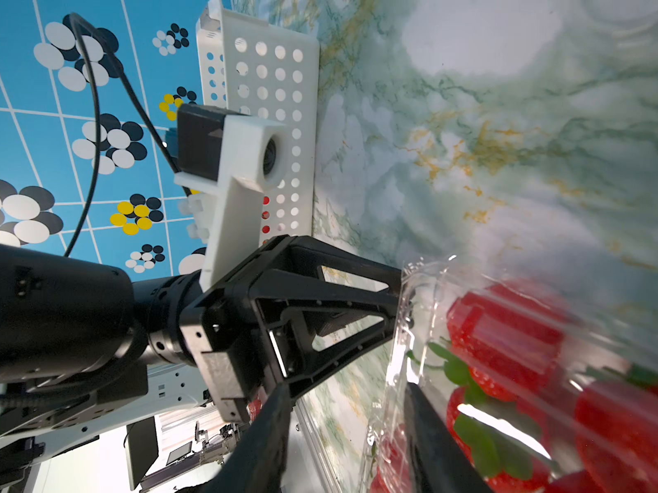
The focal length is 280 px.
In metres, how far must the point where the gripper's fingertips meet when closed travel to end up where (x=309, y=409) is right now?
0.38

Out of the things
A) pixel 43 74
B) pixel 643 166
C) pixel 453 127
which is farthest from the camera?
pixel 43 74

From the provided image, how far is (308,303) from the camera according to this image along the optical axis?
141mm

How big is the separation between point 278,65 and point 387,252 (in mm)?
170

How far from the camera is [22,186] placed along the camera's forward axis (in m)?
0.52

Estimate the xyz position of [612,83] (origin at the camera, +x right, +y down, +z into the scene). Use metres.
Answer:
(0.087, -0.047, 0.081)

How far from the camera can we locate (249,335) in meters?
0.14

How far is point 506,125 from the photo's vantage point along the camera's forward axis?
0.360 ft

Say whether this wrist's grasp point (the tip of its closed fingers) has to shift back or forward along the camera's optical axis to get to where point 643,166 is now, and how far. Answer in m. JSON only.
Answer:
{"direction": "back", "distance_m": 0.019}

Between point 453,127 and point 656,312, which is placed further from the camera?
point 453,127

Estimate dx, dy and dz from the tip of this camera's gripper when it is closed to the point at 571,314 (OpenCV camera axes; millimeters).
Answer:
(86, -25, 4)

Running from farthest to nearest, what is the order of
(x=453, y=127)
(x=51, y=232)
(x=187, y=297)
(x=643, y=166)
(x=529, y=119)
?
(x=51, y=232), (x=187, y=297), (x=453, y=127), (x=529, y=119), (x=643, y=166)

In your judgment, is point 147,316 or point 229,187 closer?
point 229,187

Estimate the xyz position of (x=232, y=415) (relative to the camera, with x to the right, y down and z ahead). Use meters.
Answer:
(-0.051, 0.083, 0.149)

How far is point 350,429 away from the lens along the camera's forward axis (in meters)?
0.29

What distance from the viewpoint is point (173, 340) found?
171 mm

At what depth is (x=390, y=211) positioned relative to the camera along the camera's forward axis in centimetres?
18.2

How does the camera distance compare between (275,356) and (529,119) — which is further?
(275,356)

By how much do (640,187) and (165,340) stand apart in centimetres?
22.8

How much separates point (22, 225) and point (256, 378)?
0.69 meters

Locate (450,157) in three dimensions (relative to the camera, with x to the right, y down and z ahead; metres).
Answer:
(0.061, -0.041, 0.135)

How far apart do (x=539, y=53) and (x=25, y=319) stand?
0.23 meters

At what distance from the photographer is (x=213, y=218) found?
0.467 ft

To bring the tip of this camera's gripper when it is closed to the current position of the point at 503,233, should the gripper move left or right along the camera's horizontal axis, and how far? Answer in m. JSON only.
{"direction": "right", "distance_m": 0.072}

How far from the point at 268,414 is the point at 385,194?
0.470 feet

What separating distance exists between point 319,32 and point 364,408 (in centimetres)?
32.0

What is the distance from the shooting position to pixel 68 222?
57.9 centimetres
